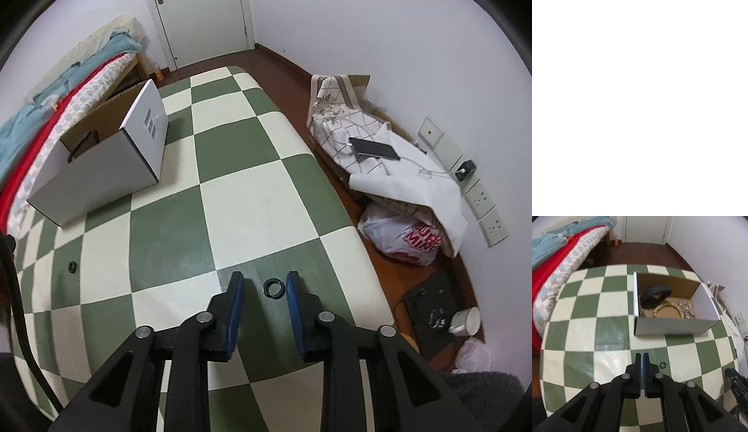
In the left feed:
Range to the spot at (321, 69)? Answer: 0.895m
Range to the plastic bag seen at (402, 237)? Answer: 0.455m
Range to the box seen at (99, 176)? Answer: 0.144m
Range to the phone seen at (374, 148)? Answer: 0.503m
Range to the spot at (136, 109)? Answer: 0.137m
